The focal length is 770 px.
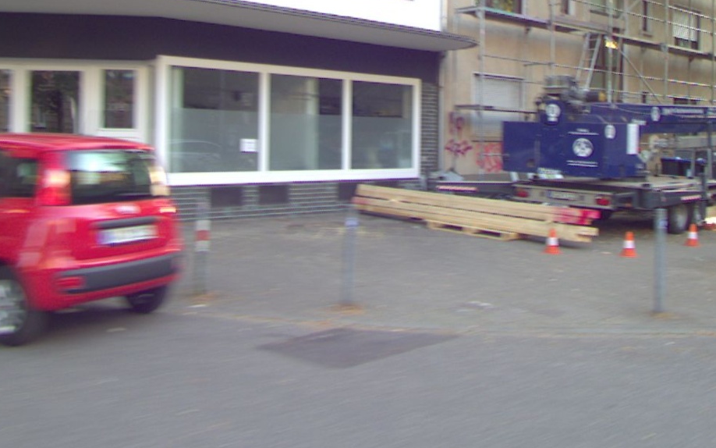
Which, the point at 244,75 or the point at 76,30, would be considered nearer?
the point at 76,30

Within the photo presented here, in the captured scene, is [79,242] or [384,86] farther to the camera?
[384,86]

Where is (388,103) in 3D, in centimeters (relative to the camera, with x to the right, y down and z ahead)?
(71, -264, 1741)

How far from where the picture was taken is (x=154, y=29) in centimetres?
1191

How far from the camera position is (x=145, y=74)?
12390mm

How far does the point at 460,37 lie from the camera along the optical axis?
581 inches

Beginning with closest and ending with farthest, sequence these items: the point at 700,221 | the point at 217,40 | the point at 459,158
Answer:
the point at 217,40, the point at 700,221, the point at 459,158

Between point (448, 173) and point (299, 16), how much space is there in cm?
483

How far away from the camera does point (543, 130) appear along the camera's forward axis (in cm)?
1220

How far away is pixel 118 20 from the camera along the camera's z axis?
38.9 feet

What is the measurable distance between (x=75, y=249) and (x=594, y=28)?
16734 mm

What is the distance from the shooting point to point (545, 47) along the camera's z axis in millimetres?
19060

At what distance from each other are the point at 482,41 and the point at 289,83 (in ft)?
16.7

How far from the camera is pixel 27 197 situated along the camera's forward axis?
5722 mm

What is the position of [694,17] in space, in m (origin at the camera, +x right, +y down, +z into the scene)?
(10.92, -6.43, 24.76)

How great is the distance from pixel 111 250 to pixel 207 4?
6083 mm

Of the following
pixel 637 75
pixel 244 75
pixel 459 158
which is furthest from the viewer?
pixel 637 75

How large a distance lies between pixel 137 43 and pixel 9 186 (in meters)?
6.06

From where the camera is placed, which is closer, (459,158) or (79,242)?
(79,242)

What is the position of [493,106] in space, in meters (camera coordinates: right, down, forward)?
(2.89, -2.43, 16.45)

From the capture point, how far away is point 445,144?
16852 mm

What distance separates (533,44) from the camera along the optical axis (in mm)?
18712

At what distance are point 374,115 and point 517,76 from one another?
3.72m
